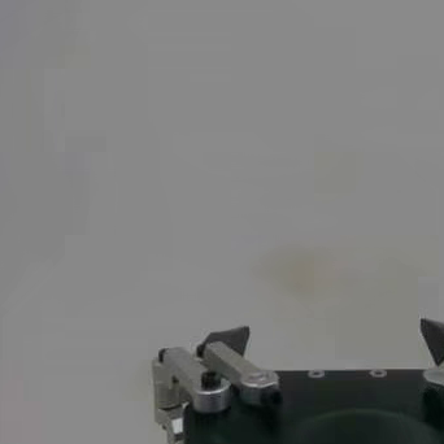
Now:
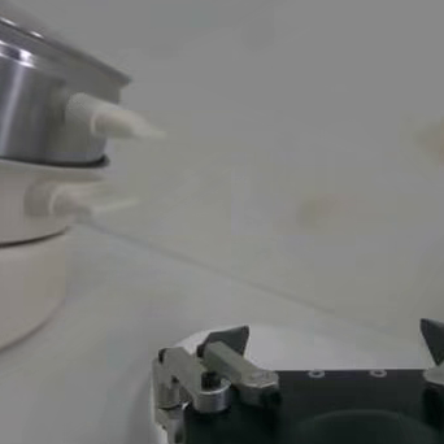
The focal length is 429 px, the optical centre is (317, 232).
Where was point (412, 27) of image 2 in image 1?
[247, 164]
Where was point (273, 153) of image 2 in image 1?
[106, 314]
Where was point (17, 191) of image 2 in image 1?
out of view
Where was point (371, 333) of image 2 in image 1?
out of view
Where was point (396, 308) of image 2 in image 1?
out of view
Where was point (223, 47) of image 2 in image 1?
[43, 206]
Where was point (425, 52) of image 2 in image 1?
[264, 187]
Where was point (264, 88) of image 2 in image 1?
[90, 245]
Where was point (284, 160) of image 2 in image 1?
[121, 319]
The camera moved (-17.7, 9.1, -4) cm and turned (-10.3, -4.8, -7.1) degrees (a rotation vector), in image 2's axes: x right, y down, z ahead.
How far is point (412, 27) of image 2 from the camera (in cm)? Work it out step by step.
Match in image 1: (247, 164)
Lens distortion: small
Corrected for the turn = (247, 164) rotated by (10.3, 4.8, 7.1) degrees = (295, 77)
Shift in x = 295 - 412 = -117 px
Pixels from centre = 295 - 317 = -22 px
Depth = (focal length * move right - pixels from centre * move ahead) / shift = (429 * (-17.7) - (-22) * (-4)) / (-117) = (-7593.3 - 88) / (-117) = -7681.3 / (-117) = 65.7 cm
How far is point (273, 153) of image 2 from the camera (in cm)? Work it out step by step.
Match in image 1: (106, 314)
Lens distortion: small
Corrected for the turn = (106, 314) rotated by (10.3, 4.8, 7.1) degrees = (148, 211)
Shift in x = 148 - 273 = -125 px
Pixels from centre = 148 - 317 = -169 px
Depth = (focal length * move right - pixels from centre * move ahead) / shift = (429 * (-17.7) - (-169) * (-4)) / (-125) = (-7593.3 - 676) / (-125) = -8269.3 / (-125) = 66.2 cm
